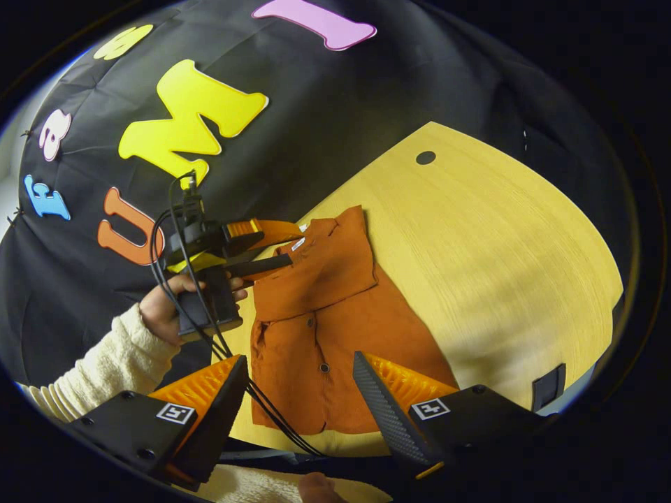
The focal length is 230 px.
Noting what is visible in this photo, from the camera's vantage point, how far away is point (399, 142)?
61.2 cm

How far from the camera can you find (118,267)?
0.56 meters

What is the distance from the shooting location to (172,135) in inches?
15.25

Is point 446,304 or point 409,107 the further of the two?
point 409,107

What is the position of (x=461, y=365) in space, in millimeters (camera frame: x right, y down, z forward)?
(196, 186, 254)

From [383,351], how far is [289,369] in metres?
0.24

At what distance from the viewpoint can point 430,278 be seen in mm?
369

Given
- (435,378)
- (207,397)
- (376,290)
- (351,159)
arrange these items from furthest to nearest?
(351,159), (376,290), (435,378), (207,397)

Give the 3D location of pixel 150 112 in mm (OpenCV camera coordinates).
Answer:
(-436, -413, 303)

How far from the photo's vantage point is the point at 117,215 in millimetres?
458

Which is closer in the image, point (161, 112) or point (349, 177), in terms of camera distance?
point (161, 112)

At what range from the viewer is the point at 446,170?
0.45m

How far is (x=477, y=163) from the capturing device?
1.280 ft

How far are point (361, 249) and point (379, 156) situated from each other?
380 mm

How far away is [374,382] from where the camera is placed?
0.10 m

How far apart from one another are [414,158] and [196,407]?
66.4cm

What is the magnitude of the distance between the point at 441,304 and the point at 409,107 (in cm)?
59.7

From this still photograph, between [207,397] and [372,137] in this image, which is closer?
[207,397]

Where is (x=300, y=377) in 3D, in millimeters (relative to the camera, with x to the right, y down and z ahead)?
(-65, 308, 407)

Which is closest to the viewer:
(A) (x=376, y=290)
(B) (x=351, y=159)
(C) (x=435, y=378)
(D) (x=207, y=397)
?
(D) (x=207, y=397)

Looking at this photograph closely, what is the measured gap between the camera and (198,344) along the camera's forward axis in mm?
788

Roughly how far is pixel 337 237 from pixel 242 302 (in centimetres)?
46.9

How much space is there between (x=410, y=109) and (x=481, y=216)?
43.0 cm
